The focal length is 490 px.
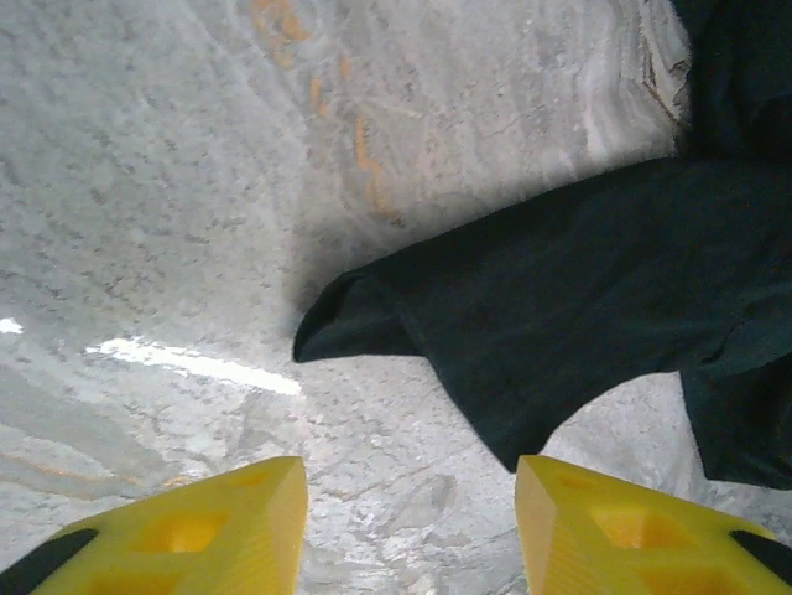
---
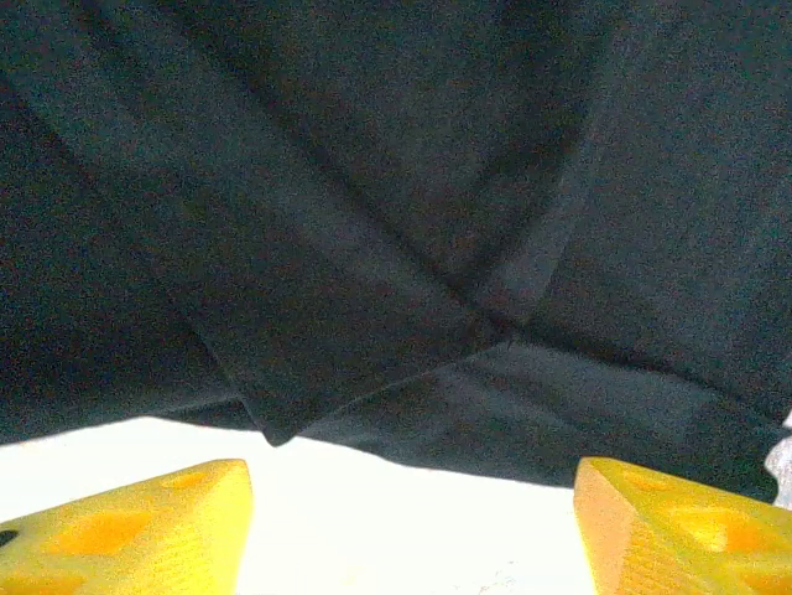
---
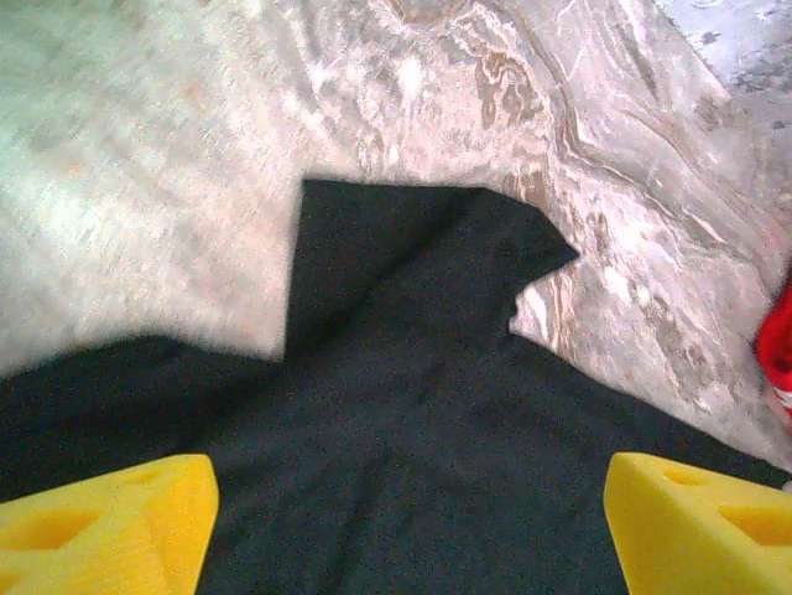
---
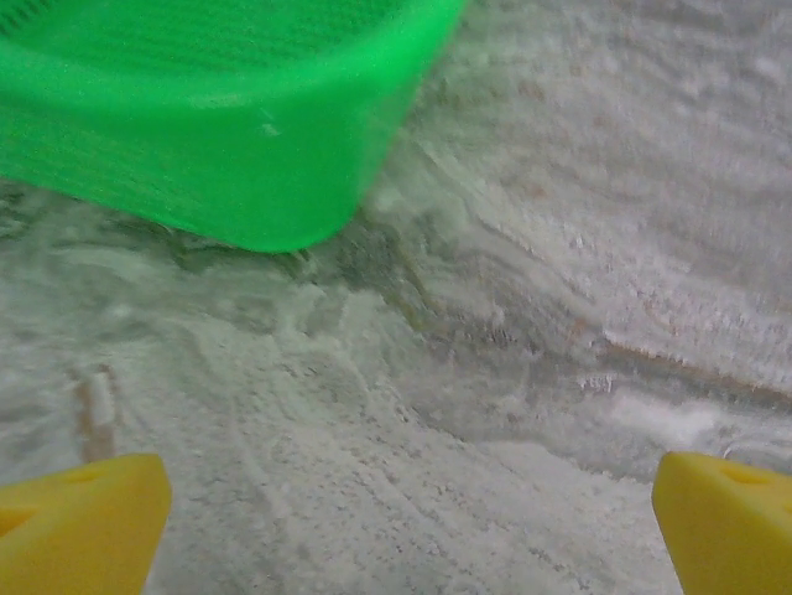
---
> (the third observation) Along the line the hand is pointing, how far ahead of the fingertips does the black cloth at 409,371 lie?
6.6 in along the approach axis.
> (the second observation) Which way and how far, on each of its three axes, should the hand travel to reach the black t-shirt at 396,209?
The move is 0.2 in to the left, 0.7 in up and 5.0 in forward.
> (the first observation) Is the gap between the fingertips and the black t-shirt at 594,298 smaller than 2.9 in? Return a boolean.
False
